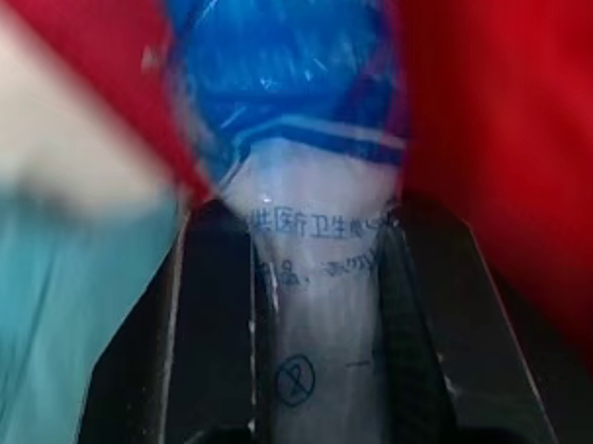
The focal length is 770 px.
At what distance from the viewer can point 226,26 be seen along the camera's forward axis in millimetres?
81

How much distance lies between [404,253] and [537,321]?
0.013m

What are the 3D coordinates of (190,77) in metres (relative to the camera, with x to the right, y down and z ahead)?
(-0.012, -0.016, 0.084)

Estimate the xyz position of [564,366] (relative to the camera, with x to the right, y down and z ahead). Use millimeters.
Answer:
(22, 12, 66)

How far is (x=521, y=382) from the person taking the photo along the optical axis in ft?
0.208

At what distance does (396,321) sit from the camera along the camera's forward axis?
0.072 meters

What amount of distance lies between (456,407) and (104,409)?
0.090 feet

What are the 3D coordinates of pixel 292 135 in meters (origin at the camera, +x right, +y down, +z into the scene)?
(-0.001, -0.009, 0.077)

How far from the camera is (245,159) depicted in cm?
7.9

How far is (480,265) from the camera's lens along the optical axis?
74 millimetres

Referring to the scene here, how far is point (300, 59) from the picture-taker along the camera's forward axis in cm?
7.9

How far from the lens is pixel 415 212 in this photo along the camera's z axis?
0.262 ft

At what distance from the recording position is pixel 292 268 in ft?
0.242

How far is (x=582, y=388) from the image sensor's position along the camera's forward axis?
65 mm

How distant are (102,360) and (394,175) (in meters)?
0.036
